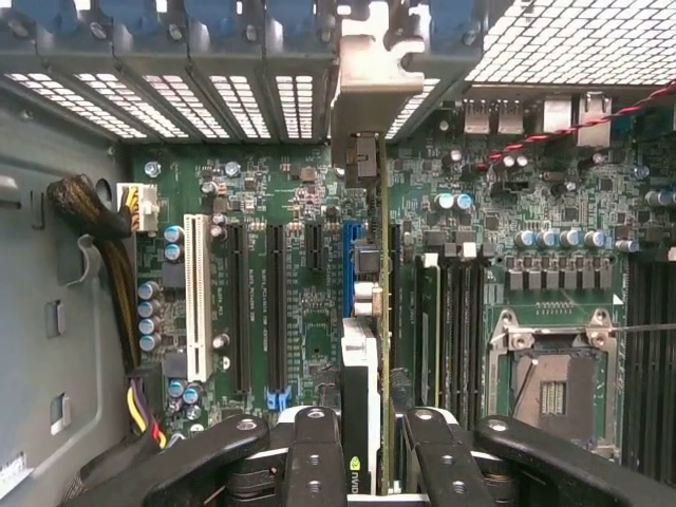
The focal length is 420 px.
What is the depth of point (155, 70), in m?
0.12
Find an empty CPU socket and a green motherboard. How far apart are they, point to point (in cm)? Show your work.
Empty CPU socket: at (549, 386), depth ≈ 23.9 cm
Green motherboard: at (275, 264), depth ≈ 22.0 cm
Gap across the image ≈ 17.1 cm
Depth gap = 23.9 − 22.0 = 1.9 cm
Straight-line distance = √(gap across the image² + depth gap²) = √(17.1² + 1.9²) = 17.2 cm
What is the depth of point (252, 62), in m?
0.12
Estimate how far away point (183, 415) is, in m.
0.23
